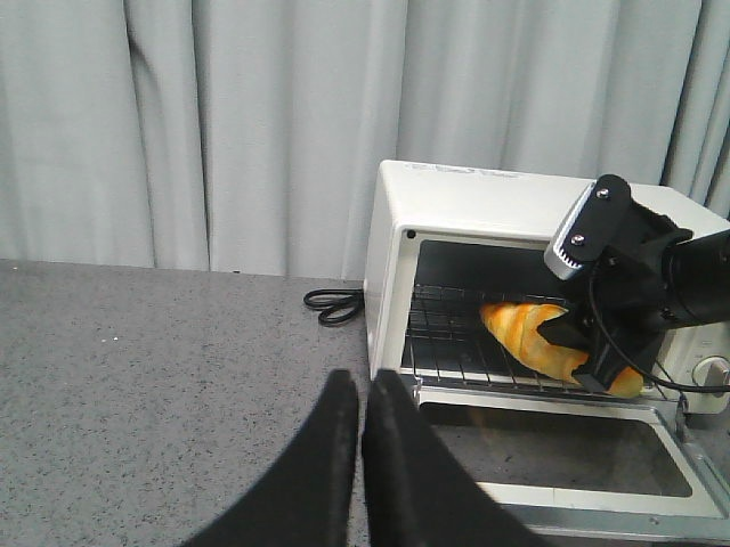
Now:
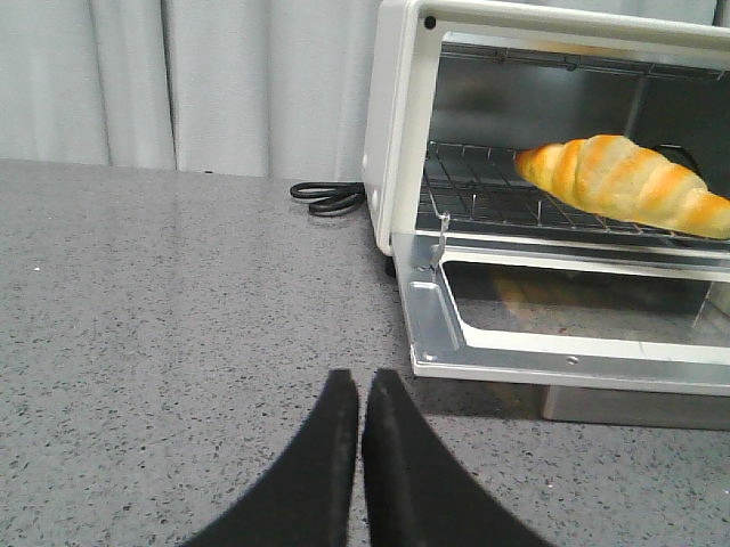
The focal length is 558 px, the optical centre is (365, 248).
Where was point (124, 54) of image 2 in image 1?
[170, 182]
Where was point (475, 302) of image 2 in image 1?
[444, 428]
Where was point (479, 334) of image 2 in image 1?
hidden
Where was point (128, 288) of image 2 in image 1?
[181, 417]
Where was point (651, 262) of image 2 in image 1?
[582, 400]
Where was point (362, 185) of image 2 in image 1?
[363, 296]
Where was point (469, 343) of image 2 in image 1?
hidden
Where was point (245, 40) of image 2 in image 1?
[270, 172]
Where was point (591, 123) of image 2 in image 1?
hidden
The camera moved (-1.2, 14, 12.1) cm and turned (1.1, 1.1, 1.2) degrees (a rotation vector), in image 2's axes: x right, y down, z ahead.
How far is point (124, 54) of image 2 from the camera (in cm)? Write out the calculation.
Match in image 1: (170, 182)
Lens distortion: small
Corrected for the turn = (170, 182) rotated by (-1.1, -1.1, -1.2) degrees = (157, 197)
Parallax in y = 197 - 54 = 143 px
Pixels from centre = 197 - 248 = -51 px
Depth = (focal length * move down - pixels from centre * move ahead) / parallax = (558 * 14 - (-51) * 12.1) / 143 = (7812 - (-617.1)) / 143 = 8429.1 / 143 = 58.9 cm
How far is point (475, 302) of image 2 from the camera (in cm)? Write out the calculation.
Match in image 1: (444, 428)
Lens distortion: small
Corrected for the turn = (444, 428) rotated by (-1.1, -1.1, -1.2) degrees = (437, 438)
Parallax in y = 438 - 302 = 136 px
Pixels from centre = 438 - 248 = 190 px
Depth = (focal length * move down - pixels from centre * move ahead) / parallax = (558 * 14 - 190 * 12.1) / 136 = (7812 - 2299) / 136 = 5513 / 136 = 40.5 cm
